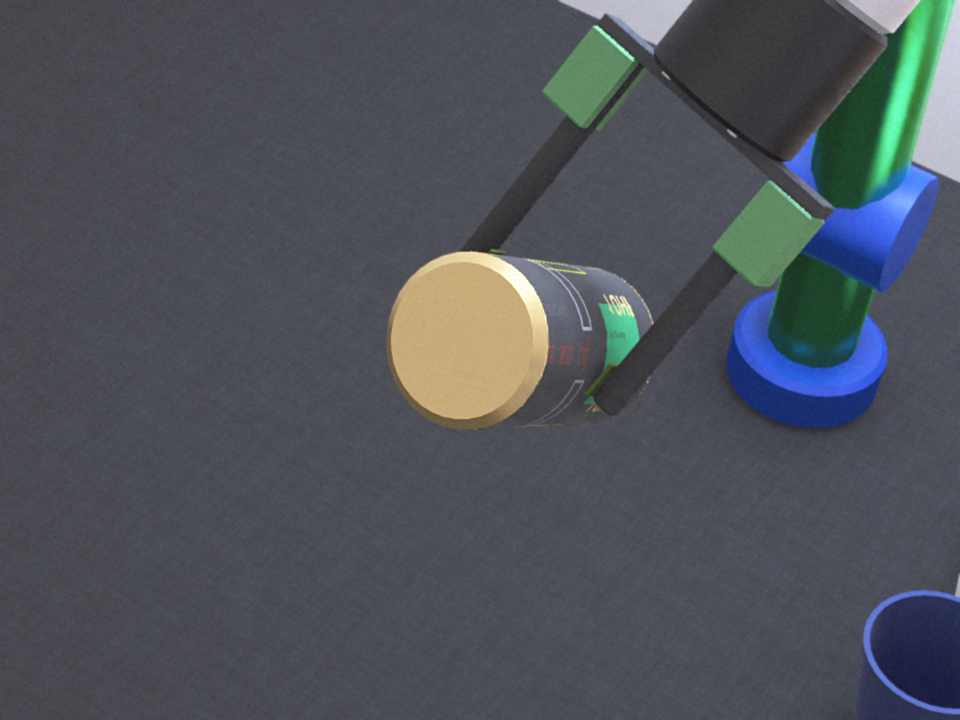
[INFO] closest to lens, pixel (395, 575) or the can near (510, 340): can near (510, 340)
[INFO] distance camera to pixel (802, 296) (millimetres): 1245
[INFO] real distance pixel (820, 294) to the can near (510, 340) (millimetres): 487
